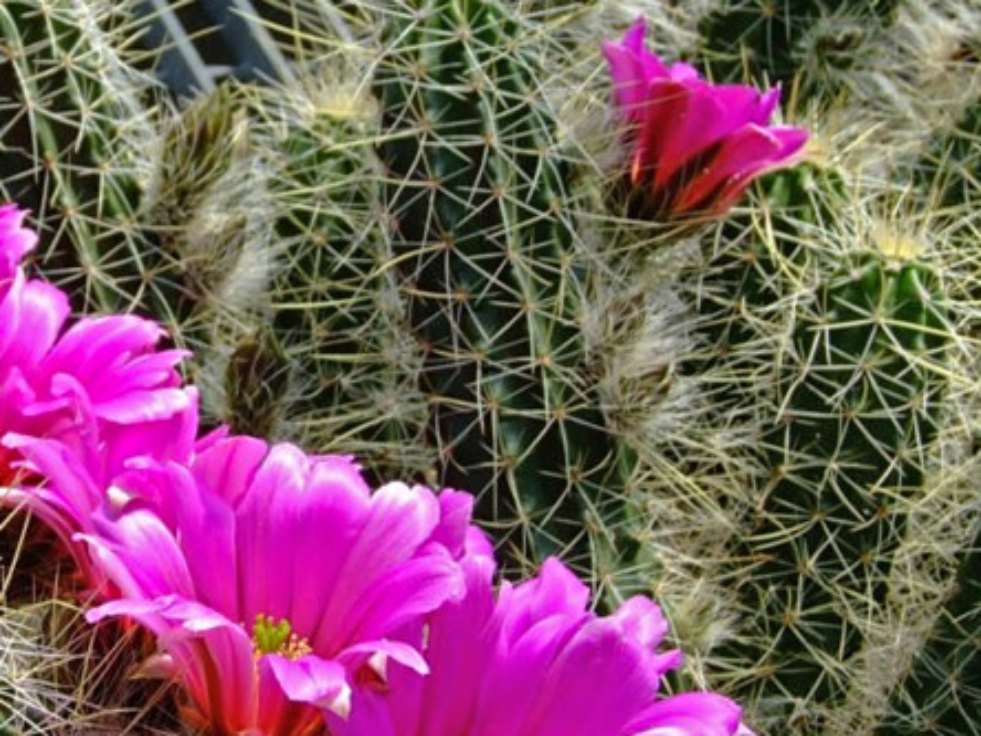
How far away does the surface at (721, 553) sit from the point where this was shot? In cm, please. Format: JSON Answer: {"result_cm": 93.3}
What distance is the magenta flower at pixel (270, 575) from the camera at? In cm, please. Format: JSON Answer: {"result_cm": 68.7}
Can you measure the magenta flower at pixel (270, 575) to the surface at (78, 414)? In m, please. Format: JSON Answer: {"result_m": 0.059}
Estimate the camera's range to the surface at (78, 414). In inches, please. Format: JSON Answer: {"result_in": 28.1}
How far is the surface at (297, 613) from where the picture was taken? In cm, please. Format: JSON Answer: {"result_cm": 69.1}
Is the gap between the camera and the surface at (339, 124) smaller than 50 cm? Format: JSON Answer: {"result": false}
